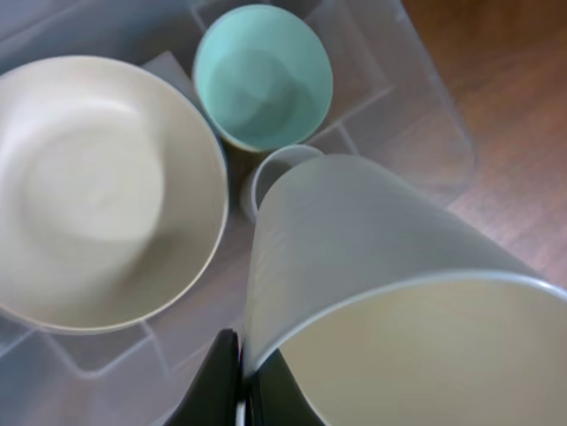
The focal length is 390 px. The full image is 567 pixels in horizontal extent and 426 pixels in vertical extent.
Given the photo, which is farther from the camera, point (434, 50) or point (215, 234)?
point (434, 50)

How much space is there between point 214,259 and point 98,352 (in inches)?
5.38

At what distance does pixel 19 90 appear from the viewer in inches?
10.25

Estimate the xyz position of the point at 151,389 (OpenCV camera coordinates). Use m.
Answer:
(-0.127, 0.170, 0.357)

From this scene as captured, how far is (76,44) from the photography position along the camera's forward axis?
32.7 centimetres

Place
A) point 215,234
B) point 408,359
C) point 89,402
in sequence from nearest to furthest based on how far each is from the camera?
point 408,359, point 215,234, point 89,402

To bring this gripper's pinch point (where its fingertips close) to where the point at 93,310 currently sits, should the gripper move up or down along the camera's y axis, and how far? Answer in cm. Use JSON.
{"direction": "down", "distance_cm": 4.1}

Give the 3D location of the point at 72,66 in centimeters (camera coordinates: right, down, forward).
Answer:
(-15.6, -10.8, 27.0)

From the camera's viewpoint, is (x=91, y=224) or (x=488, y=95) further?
(x=488, y=95)

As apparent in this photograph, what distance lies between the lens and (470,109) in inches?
18.70

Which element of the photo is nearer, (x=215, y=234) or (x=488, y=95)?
(x=215, y=234)

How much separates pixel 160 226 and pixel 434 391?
260 mm

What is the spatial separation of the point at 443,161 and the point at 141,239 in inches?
13.73

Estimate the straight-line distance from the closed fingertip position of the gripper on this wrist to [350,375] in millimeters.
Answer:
56

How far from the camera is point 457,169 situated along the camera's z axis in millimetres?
470

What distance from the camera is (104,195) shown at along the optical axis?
0.315 m

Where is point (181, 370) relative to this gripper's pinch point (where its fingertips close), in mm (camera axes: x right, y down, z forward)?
(-90, 120, 271)

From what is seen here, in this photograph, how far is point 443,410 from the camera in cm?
12.0

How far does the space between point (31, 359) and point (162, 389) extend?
122 millimetres

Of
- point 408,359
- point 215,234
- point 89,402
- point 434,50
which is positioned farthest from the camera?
point 434,50

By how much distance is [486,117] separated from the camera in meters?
0.483

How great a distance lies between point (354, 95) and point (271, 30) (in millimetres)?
130

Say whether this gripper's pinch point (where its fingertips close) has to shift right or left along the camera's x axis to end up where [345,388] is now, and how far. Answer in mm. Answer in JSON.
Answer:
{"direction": "right", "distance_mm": 30}

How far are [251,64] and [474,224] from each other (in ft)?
1.060

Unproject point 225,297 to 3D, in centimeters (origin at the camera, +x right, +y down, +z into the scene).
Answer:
(-5.9, 8.4, 37.8)

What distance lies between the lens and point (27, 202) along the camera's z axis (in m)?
0.291

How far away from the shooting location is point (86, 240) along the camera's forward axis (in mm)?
307
